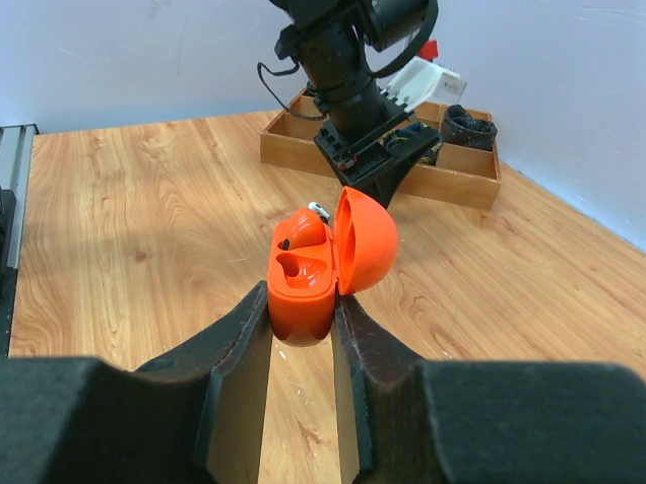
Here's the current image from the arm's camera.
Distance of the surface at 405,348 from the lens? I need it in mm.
87 mm.
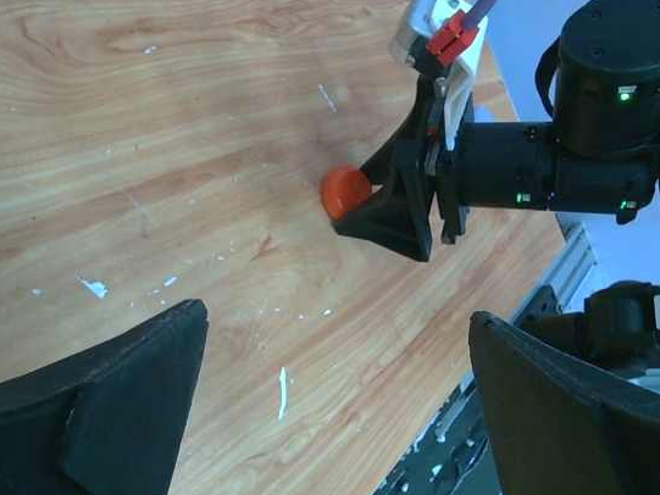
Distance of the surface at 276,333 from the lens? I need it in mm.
328 mm.
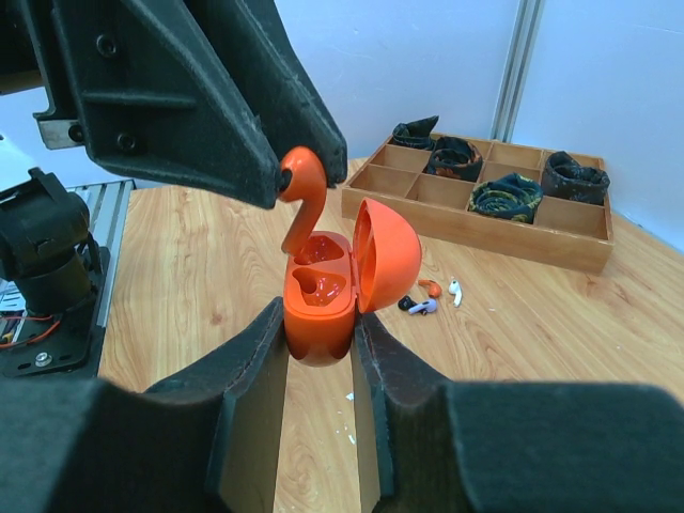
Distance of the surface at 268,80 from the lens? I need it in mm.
119 mm.
